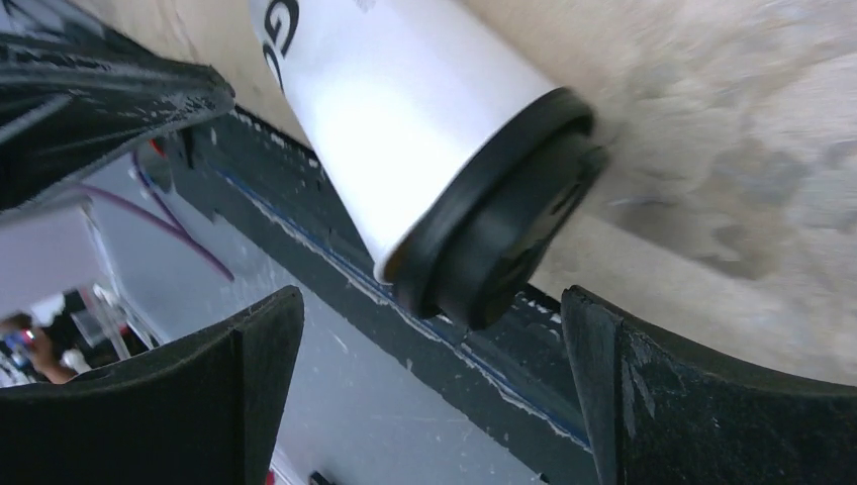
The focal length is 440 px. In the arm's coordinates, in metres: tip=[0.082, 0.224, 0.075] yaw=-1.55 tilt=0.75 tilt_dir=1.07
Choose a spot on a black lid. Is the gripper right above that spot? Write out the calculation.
Black lid: pixel (468, 258)
Spot straight below the gripper: (529, 221)
Offset right in the picture ≈ 0.022 m, ignoring height (the point only appears left of the landing spot because of the viewpoint)
Offset up in the picture ≈ 0.029 m, ignoring height (the point only appears below the landing spot because of the viewpoint)
Picture right, in the arm's axes = (cos(yaw), sin(yaw)) = (cos(-1.55), sin(-1.55)) = (0.021, -1.000)
Picture up, in the arm's axes = (-sin(yaw), cos(yaw)) = (1.000, 0.021)
Move = offset right × picture right + offset up × picture up = 0.022 × (0.021, -1.000) + 0.029 × (1.000, 0.021) = (0.029, -0.021) m
Goal = tip + move = (0.082, 0.224) + (0.029, -0.021) = (0.111, 0.203) m
Distance to move = √(0.029² + (-0.021)²) = 0.036 m
Lined up (within 0.02 m)? 0.036 ≥ 0.02, so no
